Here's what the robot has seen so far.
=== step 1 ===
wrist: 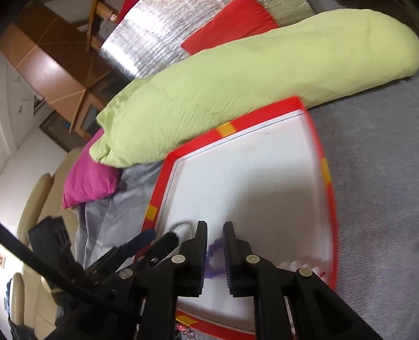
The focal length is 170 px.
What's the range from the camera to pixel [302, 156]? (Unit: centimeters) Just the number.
17.1
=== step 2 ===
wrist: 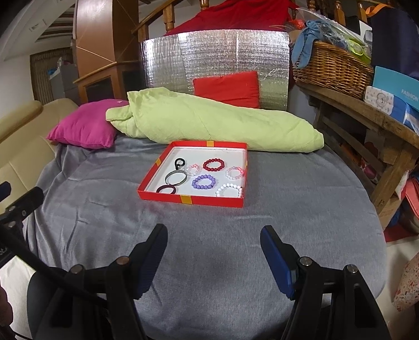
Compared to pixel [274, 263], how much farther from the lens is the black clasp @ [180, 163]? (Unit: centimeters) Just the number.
46.1
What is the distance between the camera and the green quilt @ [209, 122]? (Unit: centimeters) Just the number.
56.9
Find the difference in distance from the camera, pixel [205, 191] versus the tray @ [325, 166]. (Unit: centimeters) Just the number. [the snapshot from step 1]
12.4
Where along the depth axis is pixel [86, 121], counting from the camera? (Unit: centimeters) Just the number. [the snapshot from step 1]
86.5
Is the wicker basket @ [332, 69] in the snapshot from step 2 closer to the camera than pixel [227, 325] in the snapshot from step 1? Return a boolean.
False
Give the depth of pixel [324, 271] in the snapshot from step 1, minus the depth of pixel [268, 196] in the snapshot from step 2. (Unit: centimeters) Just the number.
-30.7
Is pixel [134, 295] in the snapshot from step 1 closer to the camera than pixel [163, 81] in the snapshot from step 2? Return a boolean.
True
